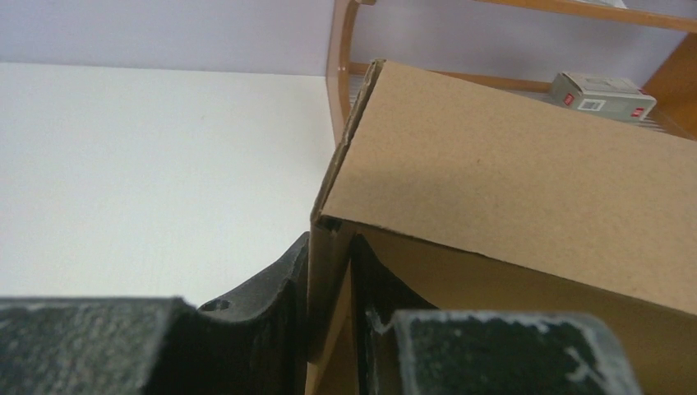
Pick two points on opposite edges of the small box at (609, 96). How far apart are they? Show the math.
True span ≈ 12.9 cm
Edges: (551, 84), (653, 106)
Span in the image = sqrt((653 - 551)^2 + (106 - 84)^2) = 104 px
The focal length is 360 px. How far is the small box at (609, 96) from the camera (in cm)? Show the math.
Depth = focal length * true span / span in the image = 360 * 12.9 / 104 = 44.7 cm
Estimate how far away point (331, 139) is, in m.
0.365
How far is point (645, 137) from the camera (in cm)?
12.2
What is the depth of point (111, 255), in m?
0.240
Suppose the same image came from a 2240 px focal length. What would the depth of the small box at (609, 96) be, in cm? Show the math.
Depth = focal length * true span / span in the image = 2240 * 12.9 / 104 = 277.8 cm
